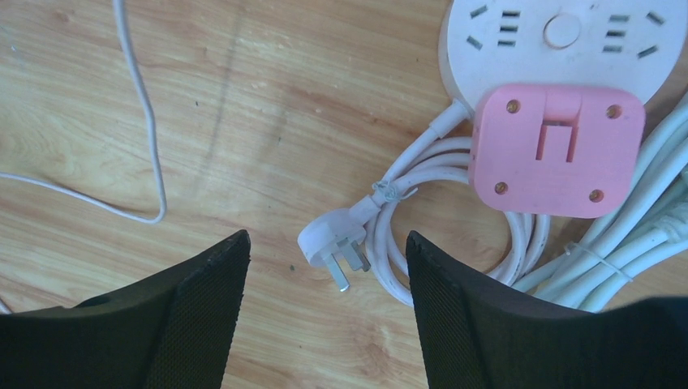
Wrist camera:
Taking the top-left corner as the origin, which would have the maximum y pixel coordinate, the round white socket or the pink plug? the pink plug
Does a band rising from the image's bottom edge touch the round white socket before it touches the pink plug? no
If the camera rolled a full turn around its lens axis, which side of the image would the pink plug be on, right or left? right
